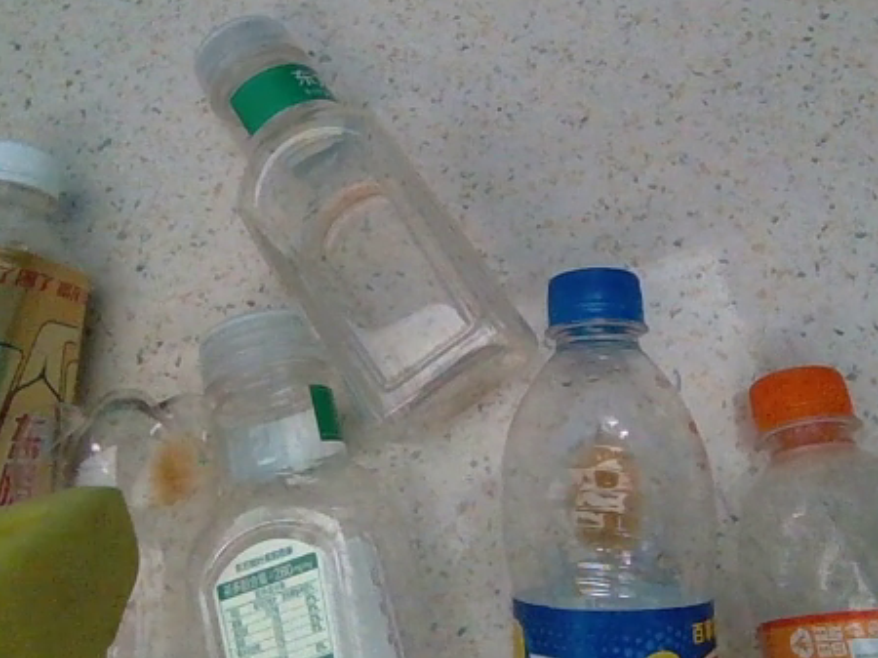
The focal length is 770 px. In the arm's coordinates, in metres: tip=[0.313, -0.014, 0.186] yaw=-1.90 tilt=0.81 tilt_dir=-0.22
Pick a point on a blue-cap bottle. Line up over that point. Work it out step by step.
Blue-cap bottle: at (598, 487)
Spot straight below the gripper: (558, 521)
Gap right in the picture: about 0.011 m
Gap up in the picture: about 0.009 m
Picture right, in the arm's axes = (cos(yaw), sin(yaw)) = (cos(-1.90), sin(-1.90)) = (-0.323, -0.946)
Picture up, in the arm's axes = (-sin(yaw), cos(yaw)) = (0.946, -0.323)
Move = gap right * picture right + gap up * picture up = 0.011 * (-0.323, -0.946) + 0.009 * (0.946, -0.323) = (0.005, -0.013) m
New position = tip + move = (0.313, -0.014) + (0.005, -0.013) = (0.318, -0.027) m
Length of the move = sqrt(0.005^2 + (-0.013)^2) = 0.014 m
Already lined up (within 0.02 m)? 0.014 < 0.02, so yes
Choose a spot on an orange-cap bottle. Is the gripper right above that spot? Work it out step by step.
Orange-cap bottle: at (810, 535)
Spot straight below the gripper: (558, 521)
Gap right in the picture: about 0.067 m
Gap up in the picture: about -0.005 m
Picture right, in the arm's axes = (cos(yaw), sin(yaw)) = (cos(-1.90), sin(-1.90)) = (-0.323, -0.946)
Picture up, in the arm's axes = (-sin(yaw), cos(yaw)) = (0.946, -0.323)
Move = gap right * picture right + gap up * picture up = 0.067 * (-0.323, -0.946) + (-0.005) * (0.946, -0.323) = (-0.026, -0.062) m
New position = tip + move = (0.313, -0.014) + (-0.026, -0.062) = (0.287, -0.076) m
Length of the move = sqrt((-0.026)^2 + (-0.062)^2) = 0.067 m
Lined up (within 0.02 m)? 0.067 >= 0.02, so no
